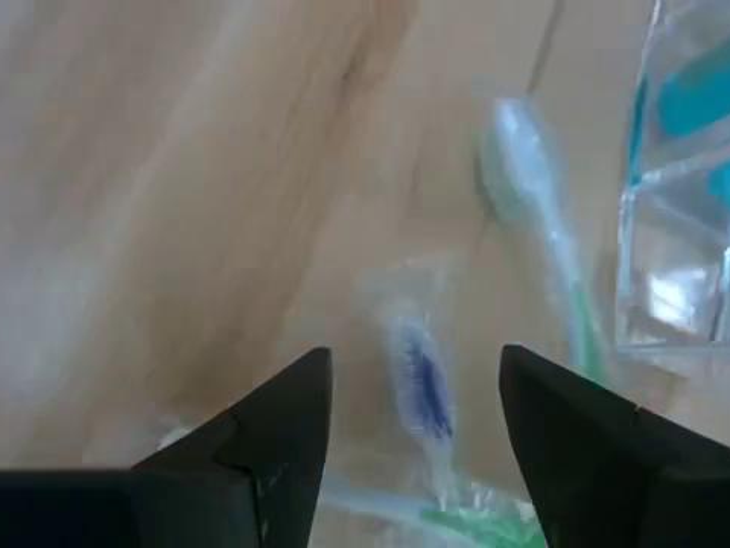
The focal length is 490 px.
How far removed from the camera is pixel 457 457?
13.5 centimetres

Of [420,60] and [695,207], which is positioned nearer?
[420,60]

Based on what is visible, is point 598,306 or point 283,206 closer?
point 283,206

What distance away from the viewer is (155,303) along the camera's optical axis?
112 mm

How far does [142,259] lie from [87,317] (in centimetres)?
1.7

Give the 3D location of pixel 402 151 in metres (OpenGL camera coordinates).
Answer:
(0.011, 0.035, -0.142)

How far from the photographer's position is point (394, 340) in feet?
0.435

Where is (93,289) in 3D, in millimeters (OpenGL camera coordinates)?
(-59, -4, -108)

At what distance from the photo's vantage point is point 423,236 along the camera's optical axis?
0.141 meters

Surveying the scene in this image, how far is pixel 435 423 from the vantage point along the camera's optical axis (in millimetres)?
134

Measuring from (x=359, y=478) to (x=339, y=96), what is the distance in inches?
4.01

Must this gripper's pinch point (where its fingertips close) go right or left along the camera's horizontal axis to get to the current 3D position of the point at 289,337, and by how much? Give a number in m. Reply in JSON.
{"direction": "left", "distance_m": 0.031}

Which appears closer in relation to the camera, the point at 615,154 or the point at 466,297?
the point at 466,297

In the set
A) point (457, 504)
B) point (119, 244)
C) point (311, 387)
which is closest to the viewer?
point (311, 387)

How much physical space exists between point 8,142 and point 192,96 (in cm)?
4.0

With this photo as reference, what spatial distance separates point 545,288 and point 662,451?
0.098 metres

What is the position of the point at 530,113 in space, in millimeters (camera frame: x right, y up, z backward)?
(55, 53, -162)

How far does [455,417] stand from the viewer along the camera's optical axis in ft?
0.447

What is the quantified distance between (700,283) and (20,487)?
0.212m

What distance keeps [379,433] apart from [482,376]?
35 millimetres

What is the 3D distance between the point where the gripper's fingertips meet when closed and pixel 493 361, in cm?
4.3

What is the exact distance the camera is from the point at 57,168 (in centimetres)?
10.9

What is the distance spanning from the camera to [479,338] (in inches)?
5.61

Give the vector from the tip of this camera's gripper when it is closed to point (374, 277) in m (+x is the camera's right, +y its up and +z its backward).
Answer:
(-0.010, 0.019, -0.024)

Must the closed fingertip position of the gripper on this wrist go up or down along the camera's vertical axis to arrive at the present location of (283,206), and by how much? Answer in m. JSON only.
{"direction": "up", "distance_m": 0.037}

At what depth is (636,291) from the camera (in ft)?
0.554

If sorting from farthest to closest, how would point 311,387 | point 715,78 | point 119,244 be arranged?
point 715,78
point 119,244
point 311,387
